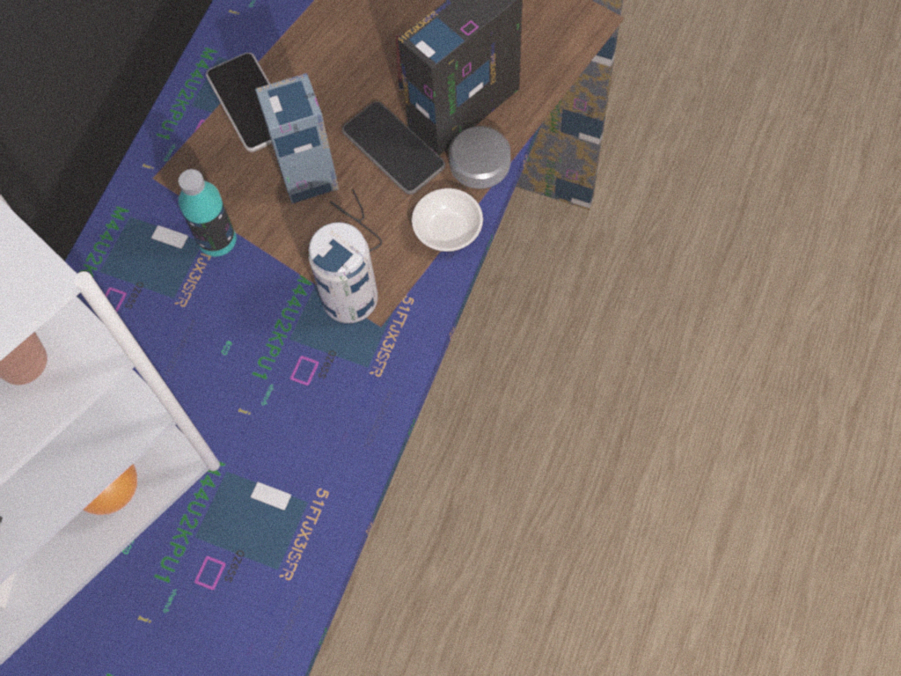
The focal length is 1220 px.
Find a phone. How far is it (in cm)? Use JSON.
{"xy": [393, 148], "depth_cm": 172.4}
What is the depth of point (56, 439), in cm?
137.8
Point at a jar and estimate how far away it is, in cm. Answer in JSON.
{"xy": [343, 272], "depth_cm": 149.3}
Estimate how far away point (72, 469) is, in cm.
136.4
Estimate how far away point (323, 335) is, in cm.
162.4
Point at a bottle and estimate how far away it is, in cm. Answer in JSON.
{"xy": [206, 214], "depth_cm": 157.2}
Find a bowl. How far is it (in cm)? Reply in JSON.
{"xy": [447, 219], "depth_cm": 168.1}
